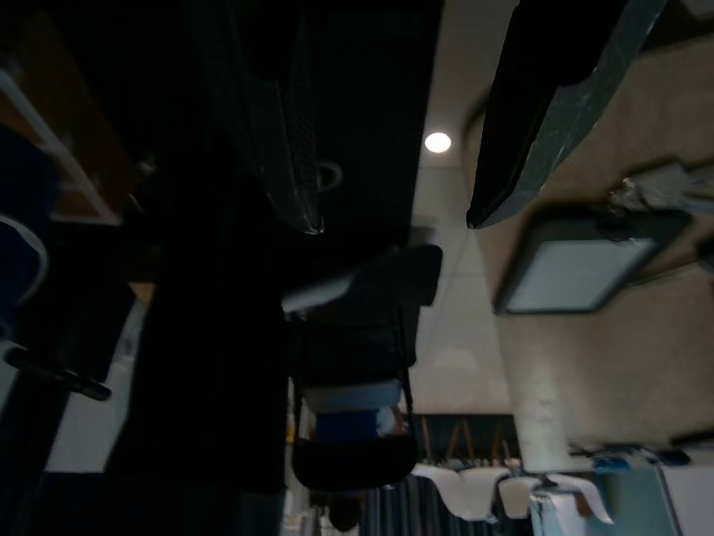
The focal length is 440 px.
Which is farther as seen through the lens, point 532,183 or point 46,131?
point 46,131

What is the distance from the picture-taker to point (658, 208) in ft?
0.746

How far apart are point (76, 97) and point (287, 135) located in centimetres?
99.5

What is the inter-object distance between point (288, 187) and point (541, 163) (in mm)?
46

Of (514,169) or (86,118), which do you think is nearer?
(514,169)

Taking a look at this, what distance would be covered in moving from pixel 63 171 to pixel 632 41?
3.373 ft

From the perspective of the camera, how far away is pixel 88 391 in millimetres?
1002

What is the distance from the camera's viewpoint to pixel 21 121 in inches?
31.24

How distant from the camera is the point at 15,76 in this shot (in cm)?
73.9

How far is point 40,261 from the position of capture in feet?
2.720

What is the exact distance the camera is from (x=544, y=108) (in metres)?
0.067

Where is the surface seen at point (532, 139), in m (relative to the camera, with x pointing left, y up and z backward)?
(-0.029, 0.022, -0.072)

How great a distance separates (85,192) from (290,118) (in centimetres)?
99.3

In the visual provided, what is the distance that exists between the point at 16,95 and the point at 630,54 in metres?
0.980

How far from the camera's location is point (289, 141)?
73 millimetres

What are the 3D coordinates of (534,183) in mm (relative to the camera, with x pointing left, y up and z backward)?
(-32, 17, -80)

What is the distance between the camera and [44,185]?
32.46 inches

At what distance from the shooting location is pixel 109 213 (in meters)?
0.920

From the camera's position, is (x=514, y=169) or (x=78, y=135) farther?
(x=78, y=135)

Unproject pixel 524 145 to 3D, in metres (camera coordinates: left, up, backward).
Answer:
(-0.028, 0.022, -0.074)

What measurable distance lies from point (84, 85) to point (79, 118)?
69 millimetres

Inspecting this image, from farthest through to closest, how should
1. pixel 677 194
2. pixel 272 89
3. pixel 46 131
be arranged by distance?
pixel 46 131
pixel 677 194
pixel 272 89

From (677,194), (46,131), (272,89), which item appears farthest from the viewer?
(46,131)
